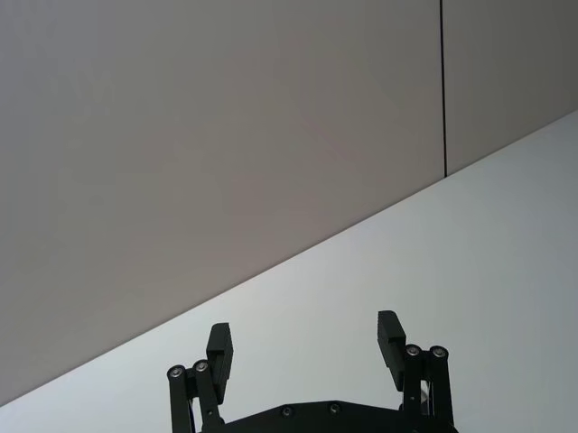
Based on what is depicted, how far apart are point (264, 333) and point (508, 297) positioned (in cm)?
22.1

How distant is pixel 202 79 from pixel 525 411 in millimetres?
347

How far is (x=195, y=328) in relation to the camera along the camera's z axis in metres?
0.36

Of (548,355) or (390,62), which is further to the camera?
(390,62)

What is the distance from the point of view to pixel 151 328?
0.37m

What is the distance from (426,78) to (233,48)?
239 millimetres

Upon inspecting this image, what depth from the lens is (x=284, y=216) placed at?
1.302ft

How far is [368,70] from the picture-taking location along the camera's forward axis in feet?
1.25

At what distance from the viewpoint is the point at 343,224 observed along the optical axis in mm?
439

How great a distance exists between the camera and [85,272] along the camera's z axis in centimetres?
32.0

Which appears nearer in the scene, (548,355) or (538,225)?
(548,355)

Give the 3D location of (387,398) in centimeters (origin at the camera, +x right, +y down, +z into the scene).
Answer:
(7.1, 13.7, 25.9)

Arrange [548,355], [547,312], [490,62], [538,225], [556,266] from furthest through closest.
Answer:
1. [490,62]
2. [538,225]
3. [556,266]
4. [547,312]
5. [548,355]

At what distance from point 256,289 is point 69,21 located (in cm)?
28.7

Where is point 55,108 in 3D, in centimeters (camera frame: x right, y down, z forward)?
(-18.0, -7.8, 26.9)

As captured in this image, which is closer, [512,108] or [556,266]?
[556,266]

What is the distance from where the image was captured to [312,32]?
1.112 ft

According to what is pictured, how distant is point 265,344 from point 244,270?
9.6 centimetres

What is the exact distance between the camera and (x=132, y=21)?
272mm

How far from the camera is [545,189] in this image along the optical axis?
0.43 m

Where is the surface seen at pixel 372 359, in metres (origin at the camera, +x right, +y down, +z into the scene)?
(0.067, 0.120, 0.287)

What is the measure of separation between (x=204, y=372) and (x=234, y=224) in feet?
0.73

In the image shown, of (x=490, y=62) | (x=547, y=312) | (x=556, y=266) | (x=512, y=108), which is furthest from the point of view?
(x=512, y=108)
